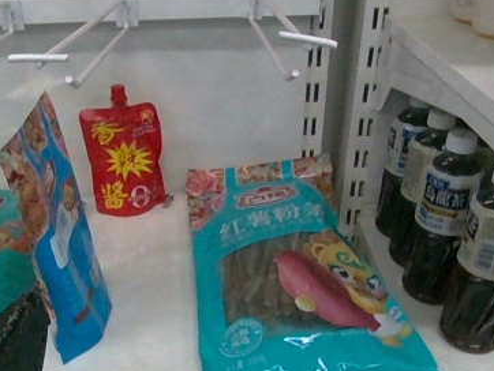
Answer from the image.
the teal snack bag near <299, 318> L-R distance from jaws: right: 2.6 inches
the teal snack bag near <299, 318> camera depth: 19.8 inches
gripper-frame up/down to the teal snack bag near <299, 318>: down: 11.2 inches
